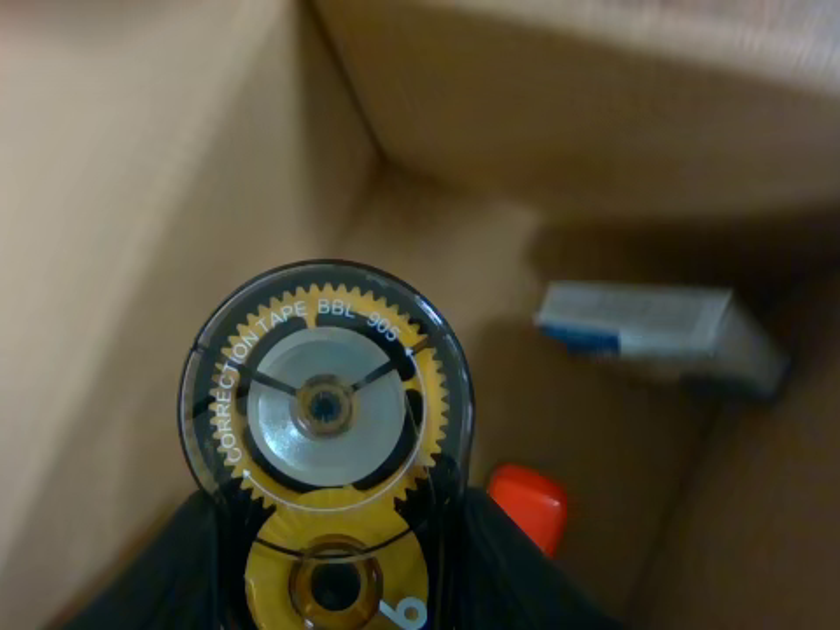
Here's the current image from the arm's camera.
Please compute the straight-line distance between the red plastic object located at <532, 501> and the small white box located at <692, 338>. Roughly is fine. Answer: About 54 millimeters.
